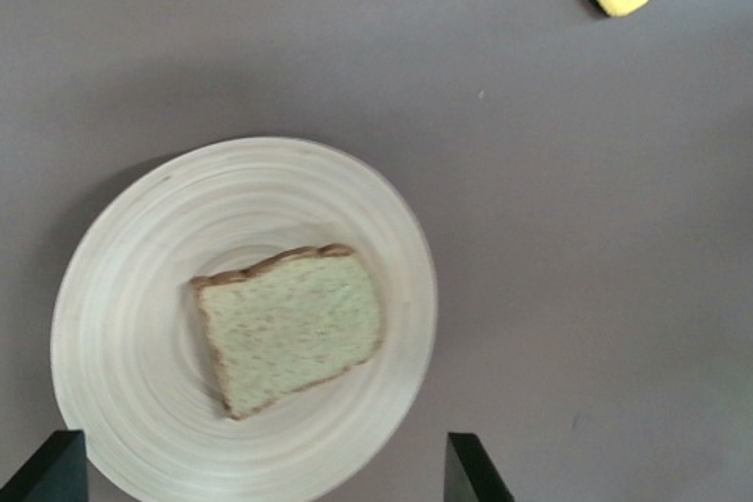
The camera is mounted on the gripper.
Input: how far do the fingers have to go forward to get to the plate @ column 231, row 204
Output: About 305 mm along the axis.
Input: Distance and direction, both horizontal and vertical, from the gripper's aim to the plate @ column 231, row 204?
Output: Shift 46 mm left and 62 mm up.
